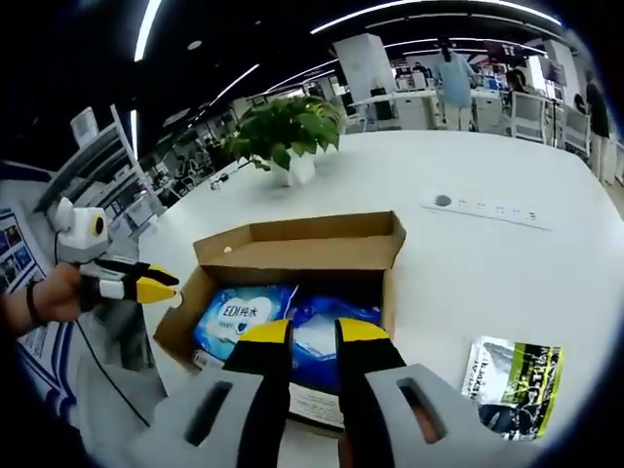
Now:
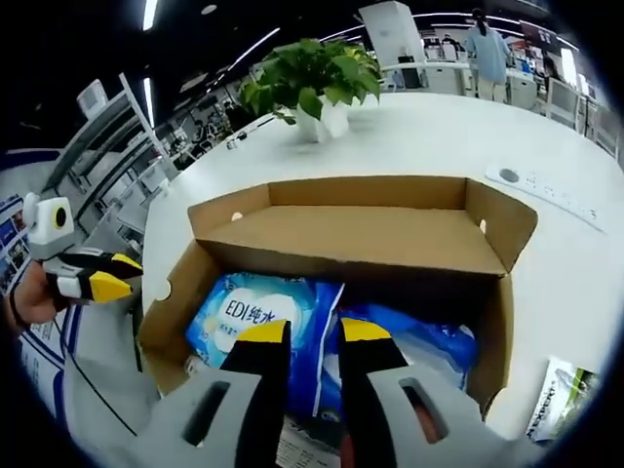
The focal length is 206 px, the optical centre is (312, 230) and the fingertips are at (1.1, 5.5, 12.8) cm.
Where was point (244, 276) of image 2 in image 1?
[235, 289]
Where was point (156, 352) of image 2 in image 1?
[169, 348]
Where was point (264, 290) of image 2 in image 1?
[250, 296]
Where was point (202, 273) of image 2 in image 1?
[204, 289]
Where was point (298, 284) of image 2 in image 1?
[271, 288]
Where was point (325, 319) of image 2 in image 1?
[285, 308]
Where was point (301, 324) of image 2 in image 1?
[273, 313]
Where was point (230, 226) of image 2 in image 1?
[223, 256]
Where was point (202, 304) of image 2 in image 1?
[205, 312]
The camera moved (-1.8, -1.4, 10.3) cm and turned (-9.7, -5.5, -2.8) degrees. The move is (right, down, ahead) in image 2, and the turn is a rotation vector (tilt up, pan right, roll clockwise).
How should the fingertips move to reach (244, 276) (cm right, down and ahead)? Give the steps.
Same point in image 1: (235, 289)
Lens distortion: too large to triangulate
Depth ~ 21.2 cm
Right of the camera ~ -7.5 cm
Down from the camera ~ 5.0 cm
From the fingertips = (right, down, depth) - fingertips = (-7.5, 5.0, 21.2) - (1.1, 5.5, 12.8) = (-8.6, -0.5, 8.4) cm
Would the fingertips close on that exact spot? no
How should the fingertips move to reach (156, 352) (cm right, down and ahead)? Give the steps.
Same point in image 1: (169, 348)
Lens distortion: too large to triangulate
Depth ~ 14.8 cm
Right of the camera ~ -17.5 cm
Down from the camera ~ 13.6 cm
From the fingertips = (right, down, depth) - fingertips = (-17.5, 13.6, 14.8) - (1.1, 5.5, 12.8) = (-18.6, 8.1, 2.0) cm
Would the fingertips close on that exact spot? no
